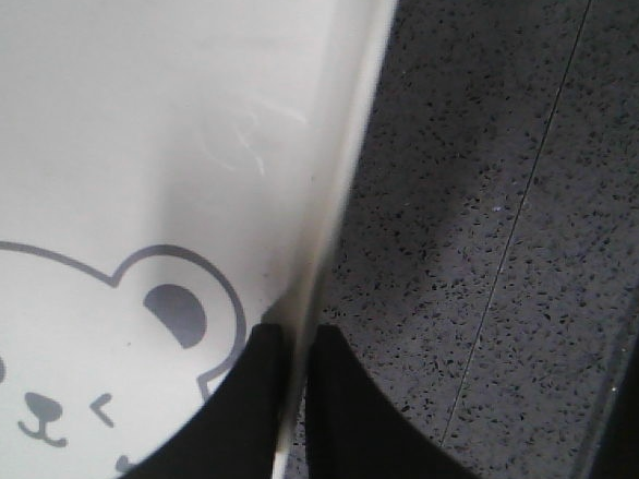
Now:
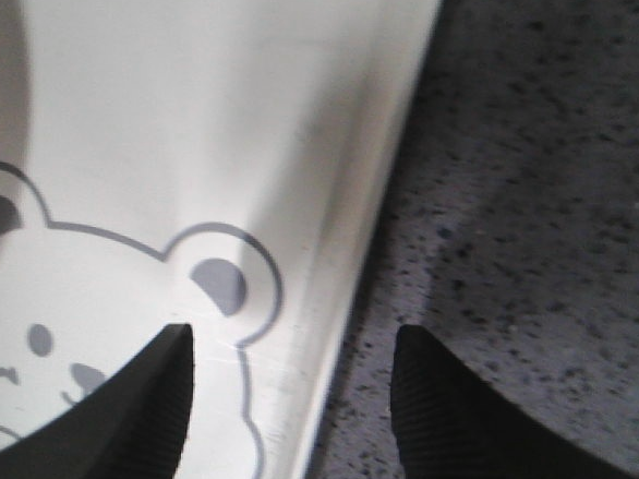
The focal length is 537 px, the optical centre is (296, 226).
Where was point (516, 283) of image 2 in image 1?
[426, 234]
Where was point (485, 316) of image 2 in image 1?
[411, 253]
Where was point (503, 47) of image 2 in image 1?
[417, 114]
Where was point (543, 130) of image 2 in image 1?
[437, 154]
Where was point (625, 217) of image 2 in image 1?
[477, 198]
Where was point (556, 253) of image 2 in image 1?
[446, 217]
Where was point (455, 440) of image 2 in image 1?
on the gripper
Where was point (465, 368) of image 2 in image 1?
on the gripper
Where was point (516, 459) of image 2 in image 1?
on the gripper
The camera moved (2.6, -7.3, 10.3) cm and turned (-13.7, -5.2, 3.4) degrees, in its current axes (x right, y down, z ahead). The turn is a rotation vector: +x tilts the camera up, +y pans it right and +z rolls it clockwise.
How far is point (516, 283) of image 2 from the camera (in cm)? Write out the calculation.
In image 1: (426, 234)
Lens distortion: small
Corrected for the turn = (426, 234) rotated by (13.7, 5.2, -3.4) degrees = (480, 92)
Shift in y = 92 - 283 = -191 px
Pixels from centre = 92 - 226 = -134 px
Depth = (focal length * move down - pixels from centre * move ahead) / shift = (537 * (-7.3) - (-134) * 10.3) / (-191) = (-3920.1 - (-1380.2)) / (-191) = -2539.9 / (-191) = 13.3 cm
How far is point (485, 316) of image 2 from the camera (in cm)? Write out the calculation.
In image 1: (411, 253)
Lens distortion: small
Corrected for the turn = (411, 253) rotated by (13.7, 5.2, -3.4) degrees = (464, 114)
Shift in y = 114 - 316 = -202 px
Pixels from centre = 114 - 226 = -112 px
Depth = (focal length * move down - pixels from centre * move ahead) / shift = (537 * (-7.3) - (-112) * 10.3) / (-202) = (-3920.1 - (-1153.6)) / (-202) = -2766.5 / (-202) = 13.7 cm
